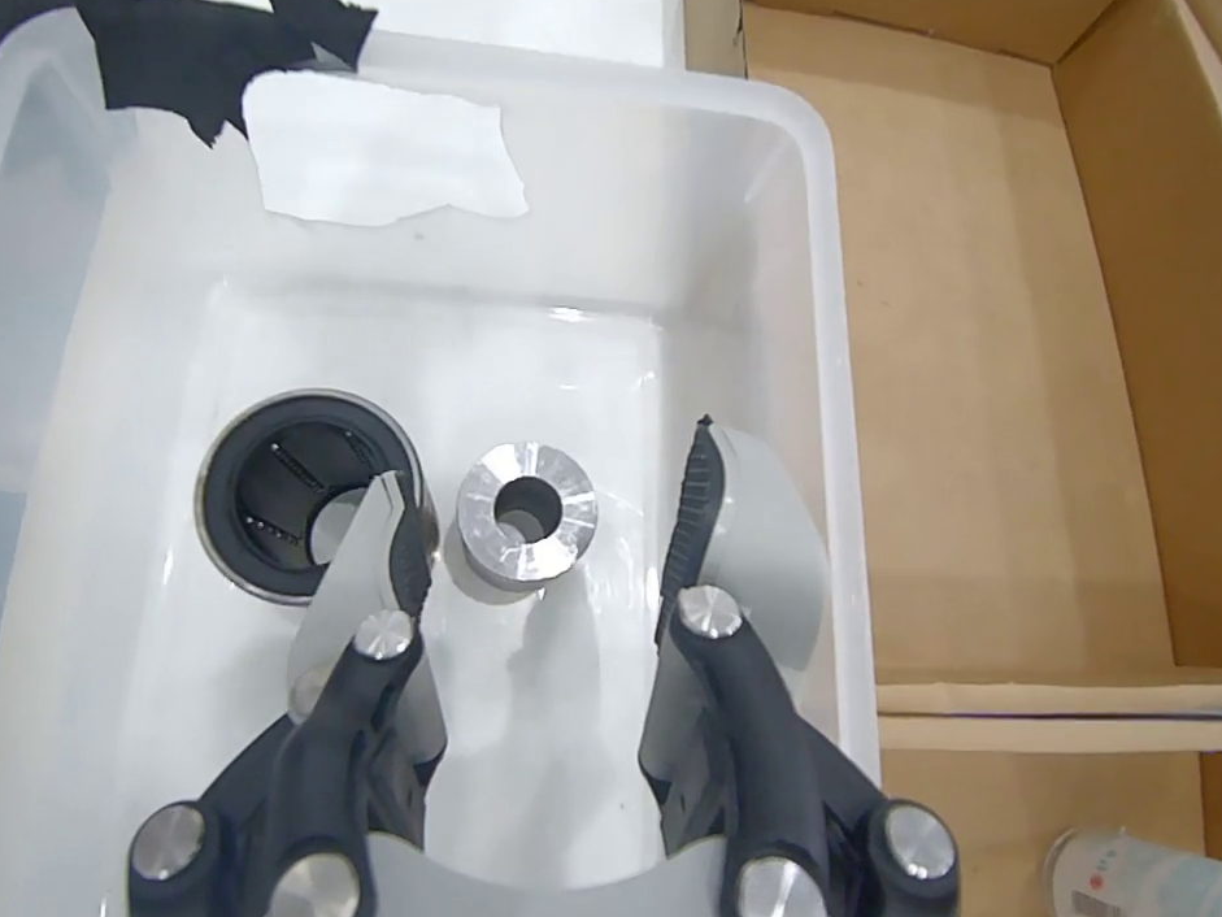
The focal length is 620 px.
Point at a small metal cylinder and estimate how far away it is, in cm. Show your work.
Position in the image: (525, 499)
Edges: (472, 567), (576, 463)
Apparent size = √((576 - 472)² + (567 - 463)²) = 147 px
Physical size ≈ 4.0 cm
Depth = focal length · physical size / apparent size = 620 · 4.0 / 147 = 16.9 cm
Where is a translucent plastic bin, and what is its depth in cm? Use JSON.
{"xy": [40, 660], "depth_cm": 18.6}
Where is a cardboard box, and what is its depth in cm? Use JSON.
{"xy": [1136, 365], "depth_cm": 26.3}
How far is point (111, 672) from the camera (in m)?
0.189
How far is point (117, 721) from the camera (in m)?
0.186
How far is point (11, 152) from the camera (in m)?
0.128
